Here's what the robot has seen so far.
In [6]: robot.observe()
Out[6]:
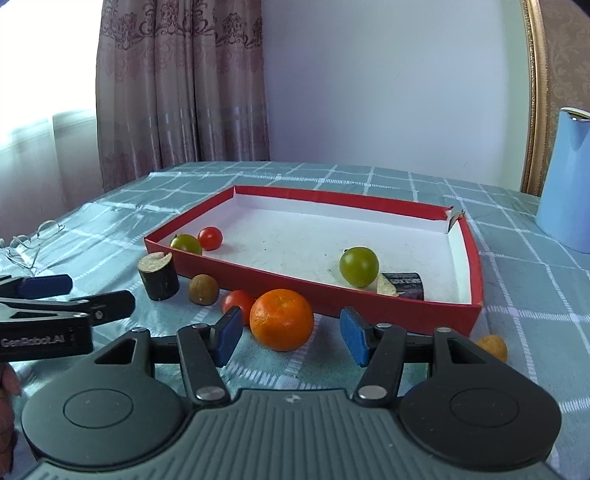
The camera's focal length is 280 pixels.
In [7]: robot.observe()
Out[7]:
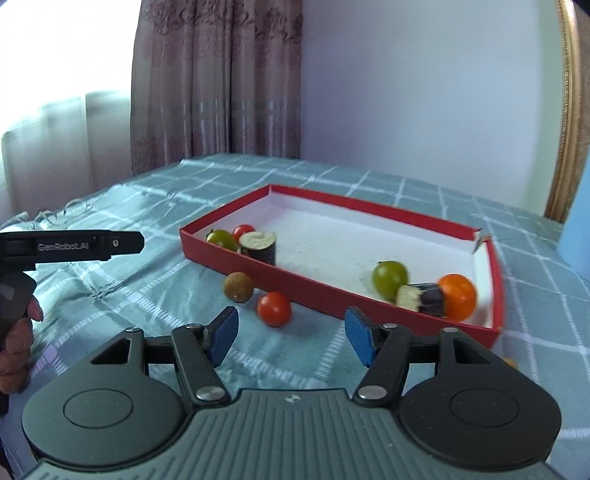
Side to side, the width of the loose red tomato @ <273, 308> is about 2.6 centimetres.
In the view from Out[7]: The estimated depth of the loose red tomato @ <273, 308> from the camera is 20.3 centimetres.
